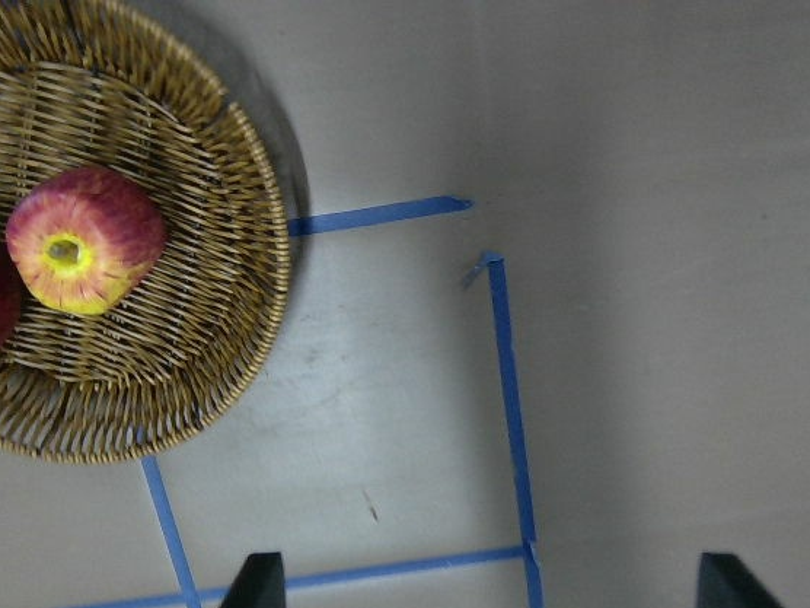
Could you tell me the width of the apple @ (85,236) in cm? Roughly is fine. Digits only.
7
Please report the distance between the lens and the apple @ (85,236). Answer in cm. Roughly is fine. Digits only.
33
